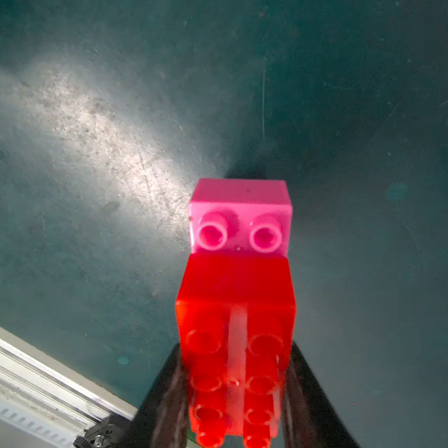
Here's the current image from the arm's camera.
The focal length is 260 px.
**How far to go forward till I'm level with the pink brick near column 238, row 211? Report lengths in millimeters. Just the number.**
13

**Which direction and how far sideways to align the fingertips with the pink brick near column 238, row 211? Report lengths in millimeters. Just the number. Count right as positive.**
+4

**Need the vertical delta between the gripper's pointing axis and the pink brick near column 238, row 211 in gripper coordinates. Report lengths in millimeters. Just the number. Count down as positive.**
-49

